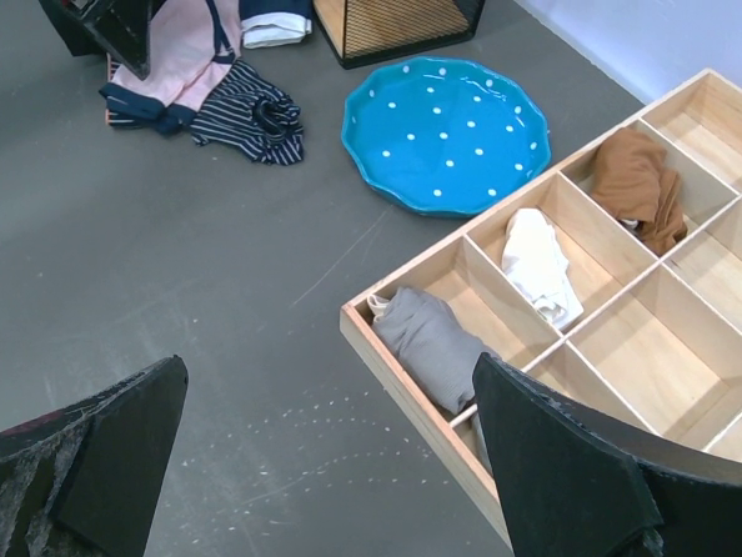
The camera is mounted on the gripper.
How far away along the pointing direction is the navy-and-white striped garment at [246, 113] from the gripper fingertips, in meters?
About 0.363 m.
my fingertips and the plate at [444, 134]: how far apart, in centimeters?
About 39.1 cm.
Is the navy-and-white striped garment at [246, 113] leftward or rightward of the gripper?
Left.
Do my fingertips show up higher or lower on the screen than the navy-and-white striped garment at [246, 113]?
Lower.
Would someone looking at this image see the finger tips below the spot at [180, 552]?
No.
